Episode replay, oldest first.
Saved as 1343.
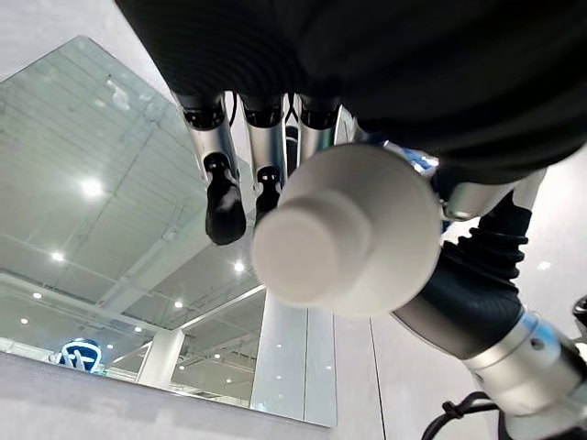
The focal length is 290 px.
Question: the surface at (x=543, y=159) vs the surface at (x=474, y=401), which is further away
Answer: surface at (x=474, y=401)

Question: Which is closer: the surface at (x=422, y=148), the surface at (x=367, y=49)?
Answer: surface at (x=367, y=49)

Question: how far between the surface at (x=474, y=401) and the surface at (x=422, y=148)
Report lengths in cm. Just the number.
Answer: 32.4

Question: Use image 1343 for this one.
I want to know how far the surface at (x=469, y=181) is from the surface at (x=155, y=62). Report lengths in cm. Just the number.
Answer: 9.6

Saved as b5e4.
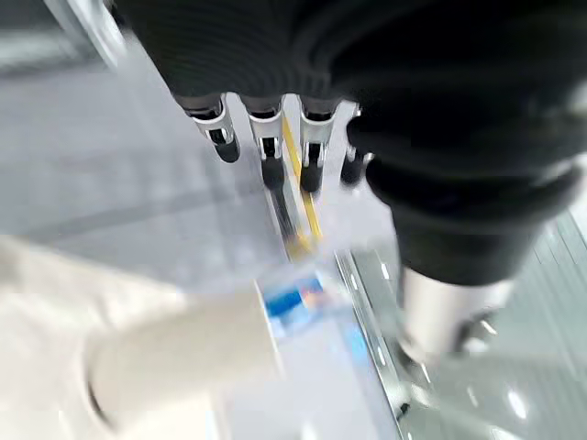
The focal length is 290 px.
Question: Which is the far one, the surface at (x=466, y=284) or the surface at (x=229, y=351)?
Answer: surface at (x=229, y=351)

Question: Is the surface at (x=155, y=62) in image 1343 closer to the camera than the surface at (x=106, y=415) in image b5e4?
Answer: Yes

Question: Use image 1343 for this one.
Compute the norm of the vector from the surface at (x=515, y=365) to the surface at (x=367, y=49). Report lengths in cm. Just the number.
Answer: 14.7

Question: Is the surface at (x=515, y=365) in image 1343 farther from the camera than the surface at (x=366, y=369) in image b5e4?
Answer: No

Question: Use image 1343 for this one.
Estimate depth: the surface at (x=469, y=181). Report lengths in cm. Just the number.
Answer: 9.3

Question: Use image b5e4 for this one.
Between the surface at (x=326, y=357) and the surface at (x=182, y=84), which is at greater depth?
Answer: surface at (x=326, y=357)

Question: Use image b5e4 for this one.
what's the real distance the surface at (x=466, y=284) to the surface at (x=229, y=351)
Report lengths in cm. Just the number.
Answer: 17.1

